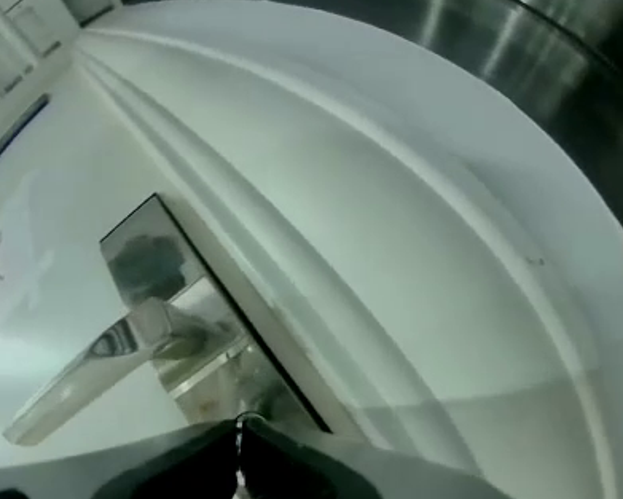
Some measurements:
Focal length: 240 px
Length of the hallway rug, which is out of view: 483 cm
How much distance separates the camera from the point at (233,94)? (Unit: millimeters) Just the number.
164

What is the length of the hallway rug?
483 cm

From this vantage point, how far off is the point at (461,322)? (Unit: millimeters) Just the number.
100

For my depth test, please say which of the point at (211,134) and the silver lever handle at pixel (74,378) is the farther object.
point at (211,134)

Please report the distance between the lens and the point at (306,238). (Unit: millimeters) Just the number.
125

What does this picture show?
It shows a close, distorted view of a white panelled door with a silver lever handle, seen from just above a dark gripper.

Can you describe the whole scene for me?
A shiny metal lever handle on a rectangular plate is mounted on a white door with curved, raised moulding. The view is strongly distorted, so the door's edges look bowed. Dark parts of the gripper show at the bottom, and a dark, shiny area is in the upper right corner.

